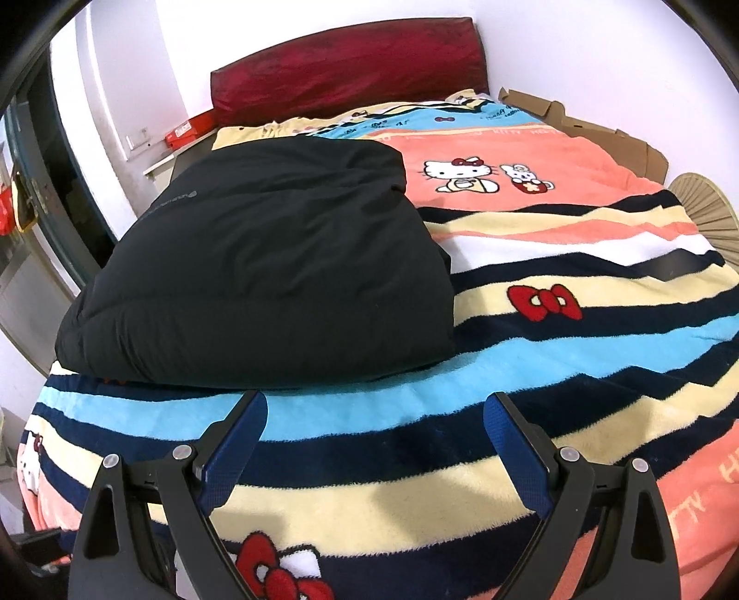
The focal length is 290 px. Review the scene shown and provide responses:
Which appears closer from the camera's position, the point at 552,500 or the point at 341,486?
the point at 552,500

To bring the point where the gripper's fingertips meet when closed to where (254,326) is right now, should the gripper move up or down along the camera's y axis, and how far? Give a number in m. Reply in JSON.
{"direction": "up", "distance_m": 0.028}

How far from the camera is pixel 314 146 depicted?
28.0 centimetres

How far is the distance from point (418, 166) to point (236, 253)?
512mm

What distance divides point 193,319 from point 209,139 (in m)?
1.61

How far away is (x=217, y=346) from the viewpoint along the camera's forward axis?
0.18m

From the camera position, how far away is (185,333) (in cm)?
18.1

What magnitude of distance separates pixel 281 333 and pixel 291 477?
102 mm

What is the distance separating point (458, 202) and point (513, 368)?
31.0 cm

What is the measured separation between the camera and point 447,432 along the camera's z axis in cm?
16.6

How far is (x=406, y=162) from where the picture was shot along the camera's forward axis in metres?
0.59

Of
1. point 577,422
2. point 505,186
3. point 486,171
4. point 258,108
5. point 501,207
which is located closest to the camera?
point 577,422

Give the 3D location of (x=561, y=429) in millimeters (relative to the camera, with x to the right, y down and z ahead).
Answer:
(120, 74, 144)

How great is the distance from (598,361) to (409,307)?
15.7cm

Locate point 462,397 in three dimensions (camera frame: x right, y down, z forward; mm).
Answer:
(59, 57, 182)

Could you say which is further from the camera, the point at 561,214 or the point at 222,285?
the point at 561,214

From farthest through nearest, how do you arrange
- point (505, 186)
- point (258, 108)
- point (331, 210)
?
point (258, 108)
point (505, 186)
point (331, 210)

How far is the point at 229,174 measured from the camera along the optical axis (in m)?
0.23

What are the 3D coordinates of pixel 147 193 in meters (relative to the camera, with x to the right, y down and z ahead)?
(-1.181, -0.626, 1.012)

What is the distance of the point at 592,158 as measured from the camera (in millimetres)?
441

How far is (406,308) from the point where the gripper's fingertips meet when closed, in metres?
0.07

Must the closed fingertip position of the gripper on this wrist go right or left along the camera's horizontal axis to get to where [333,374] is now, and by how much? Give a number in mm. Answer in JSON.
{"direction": "left", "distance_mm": 30}

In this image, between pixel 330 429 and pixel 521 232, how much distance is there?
1.037 ft

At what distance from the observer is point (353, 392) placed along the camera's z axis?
0.721ft

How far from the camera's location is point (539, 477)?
0.06m

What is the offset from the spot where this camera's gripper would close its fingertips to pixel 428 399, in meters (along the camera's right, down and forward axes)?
(0.036, 0.023, 0.062)
